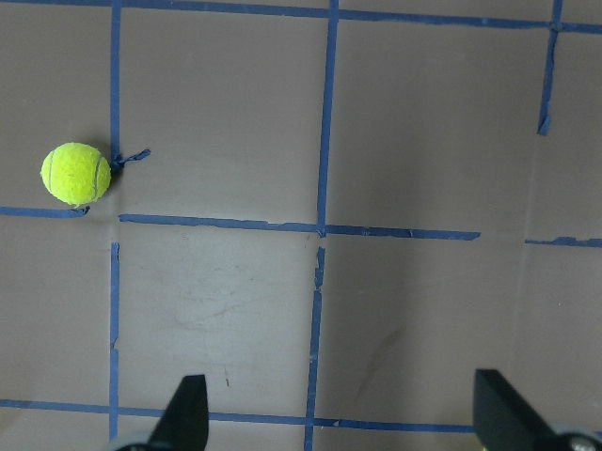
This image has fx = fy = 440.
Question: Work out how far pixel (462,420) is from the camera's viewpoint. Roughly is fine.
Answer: 0.53 m

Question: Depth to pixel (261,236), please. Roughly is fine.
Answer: 0.51 m

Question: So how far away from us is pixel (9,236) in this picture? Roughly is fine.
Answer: 0.51 m

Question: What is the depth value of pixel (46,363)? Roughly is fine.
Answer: 0.53 m

